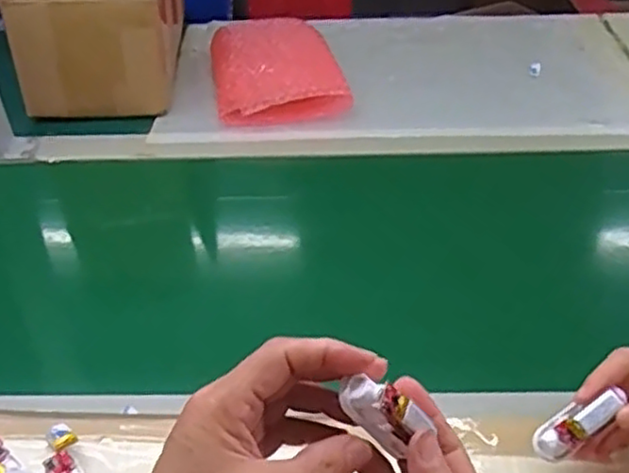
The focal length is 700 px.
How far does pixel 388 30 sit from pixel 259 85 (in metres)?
0.232

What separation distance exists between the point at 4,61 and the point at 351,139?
375mm

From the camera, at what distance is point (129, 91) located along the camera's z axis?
752 mm

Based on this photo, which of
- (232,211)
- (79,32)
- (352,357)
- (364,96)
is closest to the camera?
(352,357)

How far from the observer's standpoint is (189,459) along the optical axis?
29.6 cm

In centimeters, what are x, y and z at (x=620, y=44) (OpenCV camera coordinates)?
(38.5, -24.1, 90.0)

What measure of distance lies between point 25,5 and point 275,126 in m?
0.273

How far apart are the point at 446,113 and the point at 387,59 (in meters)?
0.117

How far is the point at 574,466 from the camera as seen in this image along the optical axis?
0.432 m

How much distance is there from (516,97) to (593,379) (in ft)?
1.530

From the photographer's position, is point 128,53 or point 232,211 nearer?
point 128,53

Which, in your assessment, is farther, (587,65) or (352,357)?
(587,65)

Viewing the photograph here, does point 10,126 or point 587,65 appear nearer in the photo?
point 10,126

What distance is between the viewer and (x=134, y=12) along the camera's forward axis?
2.282 ft

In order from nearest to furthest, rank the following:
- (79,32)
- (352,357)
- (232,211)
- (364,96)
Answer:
(352,357), (79,32), (364,96), (232,211)

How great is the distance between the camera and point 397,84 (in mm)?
813

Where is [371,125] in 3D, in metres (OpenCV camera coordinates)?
(0.060, -0.118, 0.752)

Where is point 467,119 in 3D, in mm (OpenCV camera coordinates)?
(168, -129, 780)

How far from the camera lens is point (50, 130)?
760 millimetres

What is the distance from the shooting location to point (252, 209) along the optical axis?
0.848 m

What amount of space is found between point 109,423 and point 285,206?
40.9cm

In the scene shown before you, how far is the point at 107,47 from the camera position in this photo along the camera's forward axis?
717mm

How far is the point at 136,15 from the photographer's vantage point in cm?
69.9
